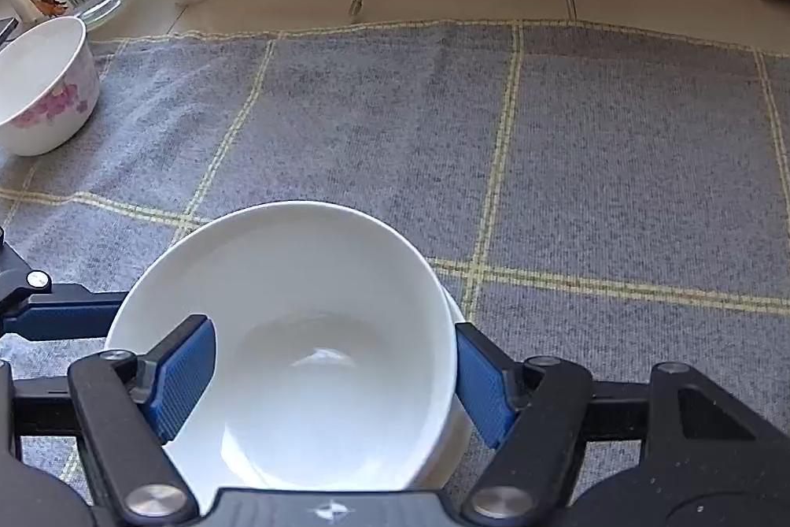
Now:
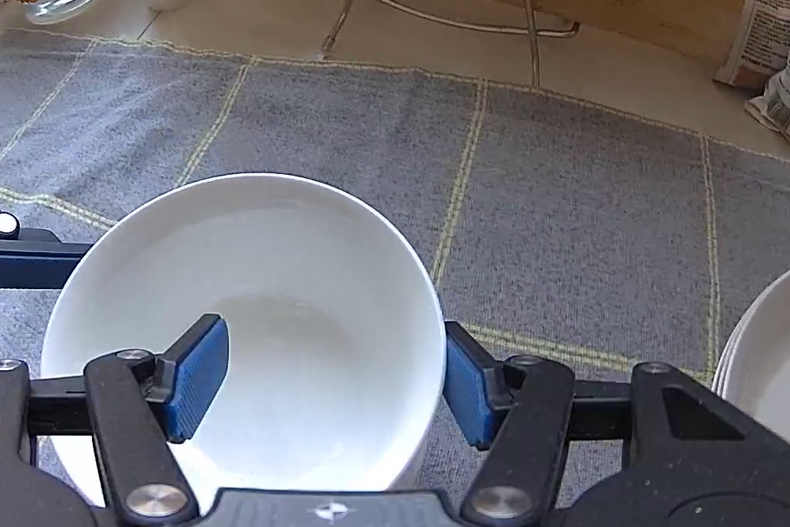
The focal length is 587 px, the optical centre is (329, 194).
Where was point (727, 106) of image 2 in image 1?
[777, 18]
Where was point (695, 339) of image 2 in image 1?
[778, 264]
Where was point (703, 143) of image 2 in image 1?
[758, 58]
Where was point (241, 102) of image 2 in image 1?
[272, 76]
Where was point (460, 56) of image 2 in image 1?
[492, 2]
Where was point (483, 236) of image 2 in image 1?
[534, 178]
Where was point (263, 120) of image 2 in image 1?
[294, 91]
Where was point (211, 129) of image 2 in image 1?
[243, 107]
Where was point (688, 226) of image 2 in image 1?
[753, 144]
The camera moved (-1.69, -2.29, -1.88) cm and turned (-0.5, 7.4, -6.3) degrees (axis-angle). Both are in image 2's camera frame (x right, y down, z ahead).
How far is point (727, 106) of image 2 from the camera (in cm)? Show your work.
Same point in image 1: (777, 18)
Lens distortion: too large to triangulate
Depth by eye ≈ 32.8 cm
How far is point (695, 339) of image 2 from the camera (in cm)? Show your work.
Same point in image 1: (778, 264)
Lens distortion: too large to triangulate
Depth by eye ≈ 24.0 cm
